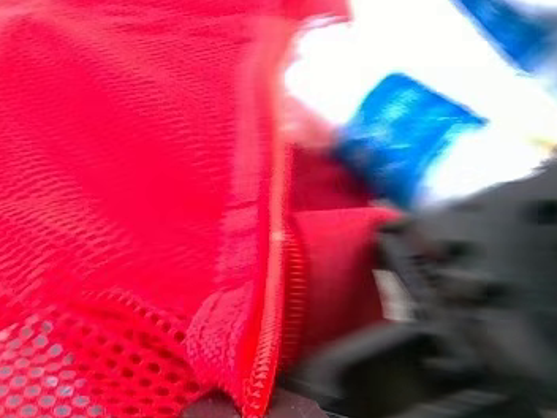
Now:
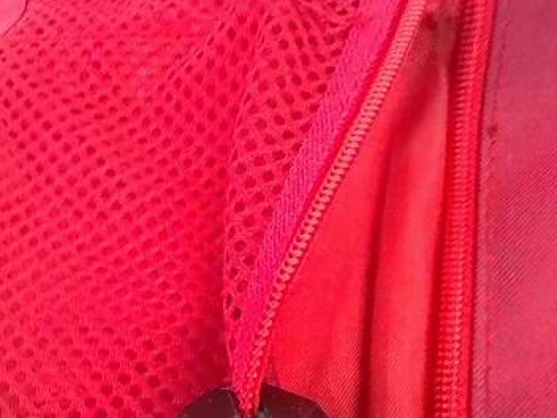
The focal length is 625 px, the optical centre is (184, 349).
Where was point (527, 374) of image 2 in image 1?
out of view
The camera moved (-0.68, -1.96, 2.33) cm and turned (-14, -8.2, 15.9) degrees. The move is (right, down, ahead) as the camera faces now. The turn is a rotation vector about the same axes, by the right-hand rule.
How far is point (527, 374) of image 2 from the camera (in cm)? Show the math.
In image 1: out of view, so can't triangulate
Depth ≈ 9.7 cm
